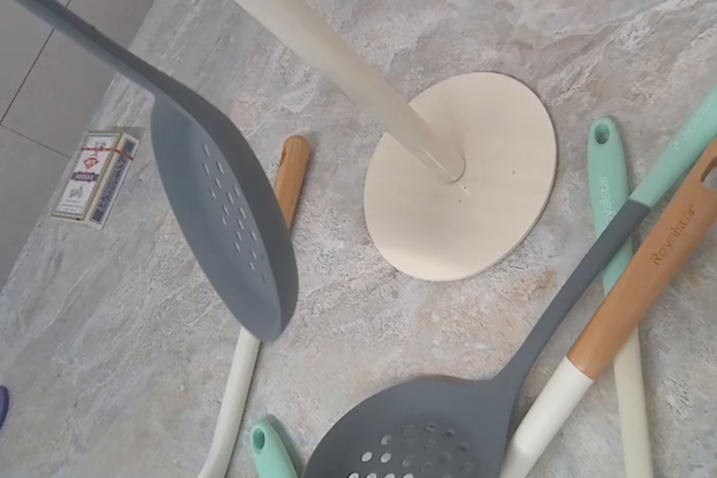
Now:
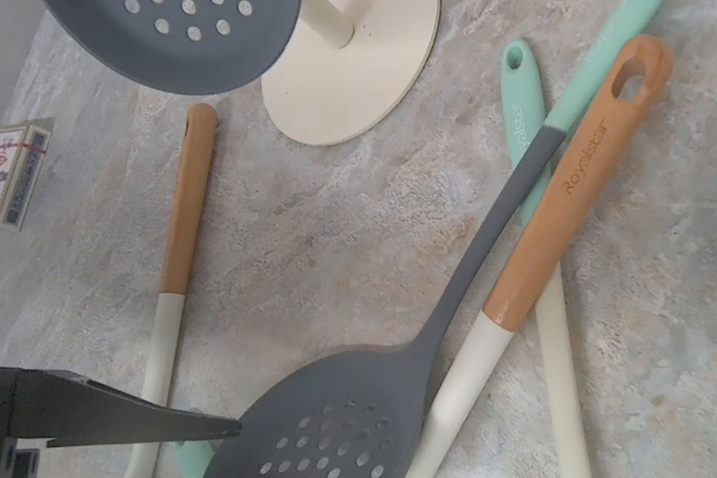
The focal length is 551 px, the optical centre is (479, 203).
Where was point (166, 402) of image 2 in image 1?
[243, 406]
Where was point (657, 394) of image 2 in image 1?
out of view
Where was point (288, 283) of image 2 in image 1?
[371, 310]
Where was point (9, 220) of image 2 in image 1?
[94, 218]
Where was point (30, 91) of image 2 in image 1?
[121, 99]
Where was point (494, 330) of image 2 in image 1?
[576, 376]
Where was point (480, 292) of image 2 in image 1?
[561, 340]
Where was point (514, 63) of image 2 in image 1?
[601, 138]
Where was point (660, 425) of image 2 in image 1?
out of view
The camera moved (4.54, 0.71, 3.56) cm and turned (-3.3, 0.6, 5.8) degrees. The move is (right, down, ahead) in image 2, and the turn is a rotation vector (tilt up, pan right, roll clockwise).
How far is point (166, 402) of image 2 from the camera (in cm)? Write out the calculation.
In image 1: (243, 406)
Lens distortion: small, but non-square pixels can throw off triangulation
Depth by eye ≈ 34.9 cm
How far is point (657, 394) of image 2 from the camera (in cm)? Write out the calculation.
In image 1: out of view, so can't triangulate
Depth by eye ≈ 22.5 cm
